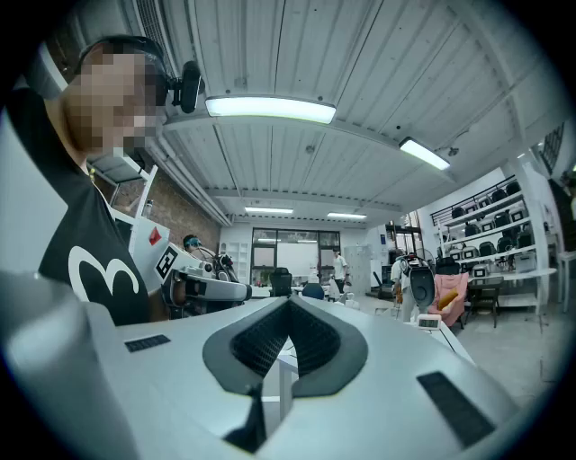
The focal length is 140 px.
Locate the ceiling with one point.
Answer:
[296, 54]

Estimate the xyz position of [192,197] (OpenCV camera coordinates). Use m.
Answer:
(-2.049, -0.682, 2.495)

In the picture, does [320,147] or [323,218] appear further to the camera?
[323,218]

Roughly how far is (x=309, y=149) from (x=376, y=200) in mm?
2680

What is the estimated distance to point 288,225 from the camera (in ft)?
16.240

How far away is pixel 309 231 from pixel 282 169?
3.003m

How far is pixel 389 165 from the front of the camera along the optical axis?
6.847ft

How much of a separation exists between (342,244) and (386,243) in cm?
226.0

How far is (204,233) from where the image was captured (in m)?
3.345

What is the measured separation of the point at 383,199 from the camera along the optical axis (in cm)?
335.3

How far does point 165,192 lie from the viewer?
5.717 feet

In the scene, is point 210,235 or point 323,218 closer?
point 210,235

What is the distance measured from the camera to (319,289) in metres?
2.522

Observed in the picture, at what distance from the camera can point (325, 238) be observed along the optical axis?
5019 millimetres

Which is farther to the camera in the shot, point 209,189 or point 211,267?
point 209,189

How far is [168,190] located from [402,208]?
236.12 inches

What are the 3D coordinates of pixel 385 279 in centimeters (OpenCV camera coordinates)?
(380.9, 199.7, 450.4)

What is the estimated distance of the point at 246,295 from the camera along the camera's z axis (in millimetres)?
179
